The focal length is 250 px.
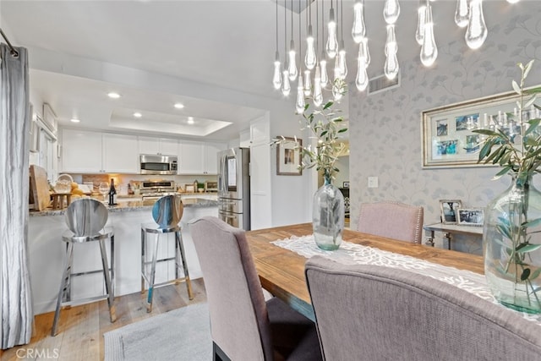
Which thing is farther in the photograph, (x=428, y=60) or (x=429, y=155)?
(x=429, y=155)

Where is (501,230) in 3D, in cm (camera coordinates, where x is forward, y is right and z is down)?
(68, 63, 14)

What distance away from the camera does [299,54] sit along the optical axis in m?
2.47

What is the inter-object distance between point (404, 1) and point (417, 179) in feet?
5.11

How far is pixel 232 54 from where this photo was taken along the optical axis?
2.42 metres

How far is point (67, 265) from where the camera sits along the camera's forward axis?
1905 millimetres

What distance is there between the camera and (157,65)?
8.54ft

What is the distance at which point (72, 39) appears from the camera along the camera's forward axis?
6.91ft

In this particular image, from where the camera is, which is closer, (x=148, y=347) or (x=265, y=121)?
(x=148, y=347)

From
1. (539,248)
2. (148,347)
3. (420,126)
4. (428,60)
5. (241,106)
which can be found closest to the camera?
(539,248)

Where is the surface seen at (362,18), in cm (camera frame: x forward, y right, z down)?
(119, 44, -78)

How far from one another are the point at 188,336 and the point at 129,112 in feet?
12.3

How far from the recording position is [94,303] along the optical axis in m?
2.33

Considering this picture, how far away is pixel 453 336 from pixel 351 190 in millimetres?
2940

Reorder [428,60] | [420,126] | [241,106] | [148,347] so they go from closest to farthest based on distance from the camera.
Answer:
1. [428,60]
2. [148,347]
3. [420,126]
4. [241,106]

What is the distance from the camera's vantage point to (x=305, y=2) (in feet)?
5.53

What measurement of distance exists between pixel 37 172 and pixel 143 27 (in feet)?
4.76

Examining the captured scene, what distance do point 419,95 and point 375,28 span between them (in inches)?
34.2

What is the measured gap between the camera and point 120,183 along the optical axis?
527 cm

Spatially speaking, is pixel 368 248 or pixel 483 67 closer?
pixel 368 248

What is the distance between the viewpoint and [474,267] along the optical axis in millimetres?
1026

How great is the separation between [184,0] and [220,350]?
2.10m

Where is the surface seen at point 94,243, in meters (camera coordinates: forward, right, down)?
(2.34, -1.66, 0.59)
